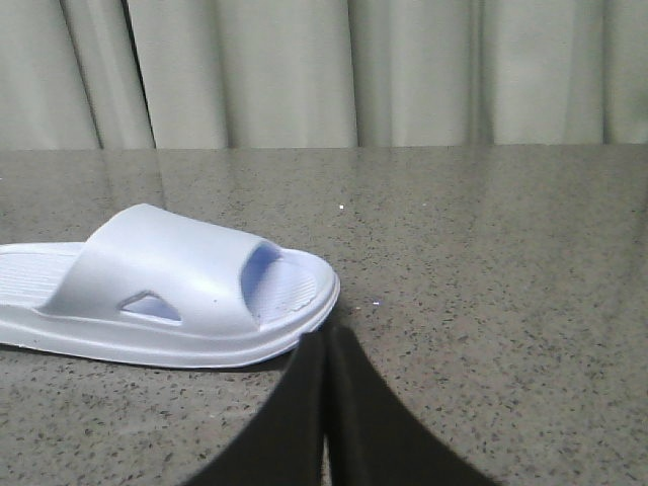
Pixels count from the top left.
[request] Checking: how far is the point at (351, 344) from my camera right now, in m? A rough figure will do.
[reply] 0.10 m.
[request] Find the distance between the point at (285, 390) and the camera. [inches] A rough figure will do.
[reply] 3 in.
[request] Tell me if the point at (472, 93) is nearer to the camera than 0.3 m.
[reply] No.
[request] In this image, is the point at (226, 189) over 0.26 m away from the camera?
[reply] Yes.
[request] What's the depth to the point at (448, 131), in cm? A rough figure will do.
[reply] 60 cm.
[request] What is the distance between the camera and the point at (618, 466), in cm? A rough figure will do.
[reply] 19 cm.
